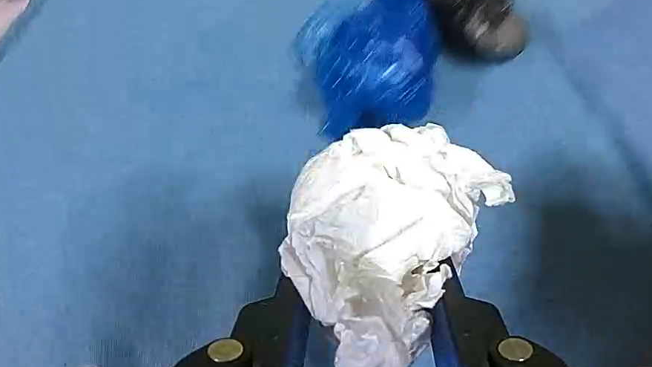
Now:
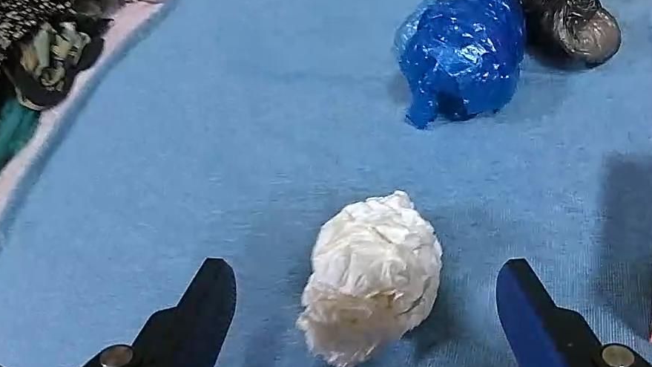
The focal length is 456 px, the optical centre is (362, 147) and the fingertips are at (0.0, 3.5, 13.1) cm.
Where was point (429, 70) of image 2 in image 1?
[351, 88]
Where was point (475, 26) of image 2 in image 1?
[400, 41]
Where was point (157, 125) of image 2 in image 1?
[50, 152]
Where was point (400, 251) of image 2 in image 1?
[378, 266]
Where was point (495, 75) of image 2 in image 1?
[418, 89]
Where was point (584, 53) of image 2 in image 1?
[495, 53]
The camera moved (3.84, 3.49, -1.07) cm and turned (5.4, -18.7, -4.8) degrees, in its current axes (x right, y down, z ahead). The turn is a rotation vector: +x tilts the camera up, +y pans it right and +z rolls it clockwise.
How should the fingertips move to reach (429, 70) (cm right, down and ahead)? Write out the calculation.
In image 1: (351, 88)
Lens distortion: small
With the camera's turn undone = (351, 88) rotated by (-5.4, 18.7, 4.8) degrees = (507, 136)
Disparity in x = 507 − 429 = 78 px
Pixels from centre = 507 − 362 = 145 px
Depth = (focal length × move right − pixels from centre × move ahead) ÷ disparity = (456 × 3.84 − 145 × (-1.07)) ÷ 78 = (1751.04 − (-155.15)) ÷ 78 = 1906.19 ÷ 78 = 24.4 cm
Right of the camera = (x − centre x) × depth ÷ focal length = (429 − 362) × 24.4 ÷ 456 = 3.6 cm
Down from the camera = (y − centre y) × depth ÷ focal length = (70 − 147) × 24.4 ÷ 456 = -4.1 cm
From the fingertips = (right, down, depth) − fingertips = (3.6, -4.1, 24.4) − (0.0, 3.5, 13.1) = (3.6, -7.6, 11.3) cm
Would closing now pinch that exact spot? no
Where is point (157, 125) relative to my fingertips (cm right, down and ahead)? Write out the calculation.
In image 1: (50, 152)
Lens distortion: too large to triangulate
Estimated depth ≈ 33.7 cm
Right of the camera ≈ -16.3 cm
Down from the camera ≈ -1.8 cm
From the fingertips = (right, down, depth) − fingertips = (-16.3, -1.8, 33.7) − (0.0, 3.5, 13.1) = (-16.3, -5.3, 20.6) cm
Would closing now pinch that exact spot? no
